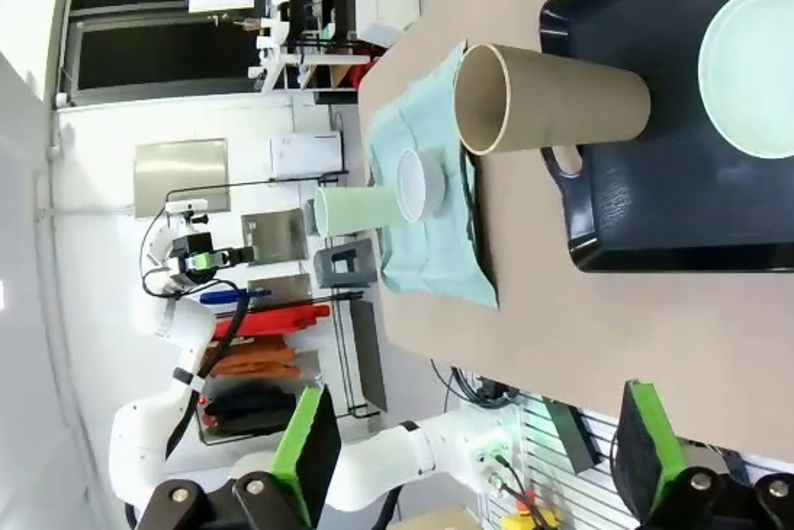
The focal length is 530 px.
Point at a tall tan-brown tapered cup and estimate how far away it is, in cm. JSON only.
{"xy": [518, 99], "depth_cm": 35.7}
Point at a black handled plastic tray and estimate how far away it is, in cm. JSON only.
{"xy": [664, 201], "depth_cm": 44.5}
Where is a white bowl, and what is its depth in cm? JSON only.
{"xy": [774, 70], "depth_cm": 28.7}
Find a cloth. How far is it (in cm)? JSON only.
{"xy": [428, 256], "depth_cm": 87.3}
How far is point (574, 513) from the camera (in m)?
0.843
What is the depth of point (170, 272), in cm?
78.5
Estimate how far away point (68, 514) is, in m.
2.480
